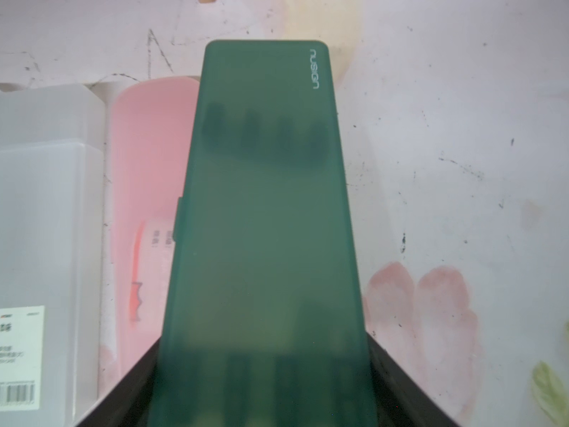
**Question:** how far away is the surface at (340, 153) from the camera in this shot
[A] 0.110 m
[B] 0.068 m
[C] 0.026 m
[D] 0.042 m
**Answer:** A

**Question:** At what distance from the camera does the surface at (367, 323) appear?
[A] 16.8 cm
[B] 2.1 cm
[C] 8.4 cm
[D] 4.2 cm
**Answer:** A

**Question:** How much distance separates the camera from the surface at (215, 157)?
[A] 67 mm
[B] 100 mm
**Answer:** B

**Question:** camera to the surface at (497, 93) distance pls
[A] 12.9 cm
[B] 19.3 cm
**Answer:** B

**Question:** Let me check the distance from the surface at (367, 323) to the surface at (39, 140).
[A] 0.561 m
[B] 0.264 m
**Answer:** B

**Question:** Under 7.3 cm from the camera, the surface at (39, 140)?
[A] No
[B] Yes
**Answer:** A

